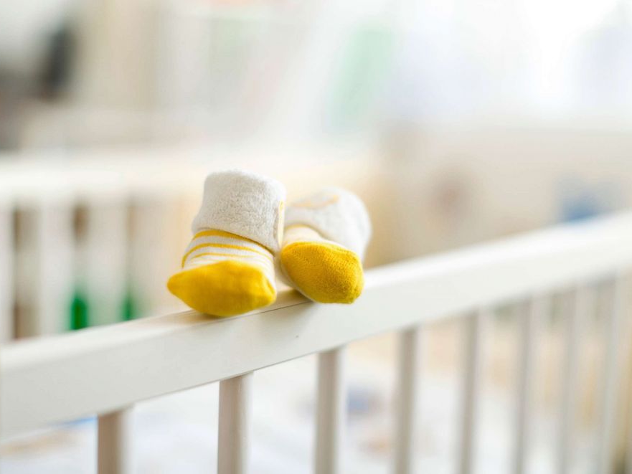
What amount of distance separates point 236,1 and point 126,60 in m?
0.33

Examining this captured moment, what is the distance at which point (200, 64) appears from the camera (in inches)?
77.6

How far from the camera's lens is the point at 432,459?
1.20 m

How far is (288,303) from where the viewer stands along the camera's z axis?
495 mm

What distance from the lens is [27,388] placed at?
37 centimetres

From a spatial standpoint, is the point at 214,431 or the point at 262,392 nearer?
the point at 214,431

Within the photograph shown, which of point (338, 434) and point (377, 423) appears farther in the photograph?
point (377, 423)

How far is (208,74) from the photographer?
78.2 inches

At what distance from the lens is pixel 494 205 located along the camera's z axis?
1.97m

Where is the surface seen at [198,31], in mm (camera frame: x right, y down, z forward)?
(-311, -545, 1942)

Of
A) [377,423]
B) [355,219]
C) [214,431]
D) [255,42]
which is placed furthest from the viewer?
[255,42]

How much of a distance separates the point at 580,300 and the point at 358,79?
5.11ft

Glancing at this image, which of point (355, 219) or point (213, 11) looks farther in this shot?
point (213, 11)

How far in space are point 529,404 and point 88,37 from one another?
1544 mm

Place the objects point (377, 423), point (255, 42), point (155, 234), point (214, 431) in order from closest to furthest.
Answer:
point (214, 431)
point (377, 423)
point (155, 234)
point (255, 42)

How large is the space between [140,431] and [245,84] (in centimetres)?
113

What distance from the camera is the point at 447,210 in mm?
2067

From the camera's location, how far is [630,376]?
1.10 m

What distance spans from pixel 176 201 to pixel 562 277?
1.09 m

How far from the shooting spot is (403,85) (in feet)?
7.29

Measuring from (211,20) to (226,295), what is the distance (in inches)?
65.1

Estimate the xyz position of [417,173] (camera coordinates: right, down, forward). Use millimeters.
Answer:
(298, -185, 2140)

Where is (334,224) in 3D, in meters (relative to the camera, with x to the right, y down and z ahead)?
(0.01, -0.01, 0.53)
